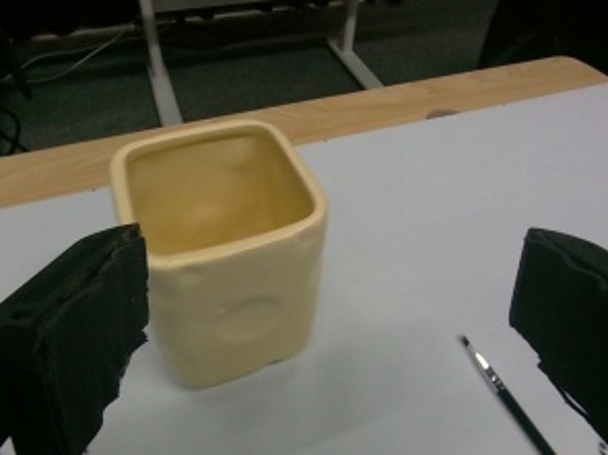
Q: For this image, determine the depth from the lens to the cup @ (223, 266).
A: 0.167 meters or so.
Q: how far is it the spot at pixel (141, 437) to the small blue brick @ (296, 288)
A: I'd need a view that shows the small blue brick, and this one doesn't.
